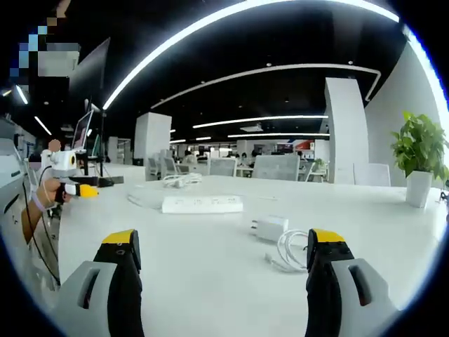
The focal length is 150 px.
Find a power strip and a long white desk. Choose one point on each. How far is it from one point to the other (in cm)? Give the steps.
Power strip: pixel (202, 204), depth ≈ 37.1 cm
Long white desk: pixel (210, 281), depth ≈ 12.9 cm
Difference across the image ≈ 5.1 cm
Depth difference = 37.1 - 12.9 = 24.2 cm
Distance = √(difference across the image² + depth difference²) = √(5.1² + 24.2²) = 24.7 cm
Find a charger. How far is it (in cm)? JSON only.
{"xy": [269, 227], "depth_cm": 22.3}
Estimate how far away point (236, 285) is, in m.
0.123
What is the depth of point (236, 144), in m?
5.028
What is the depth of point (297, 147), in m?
4.451
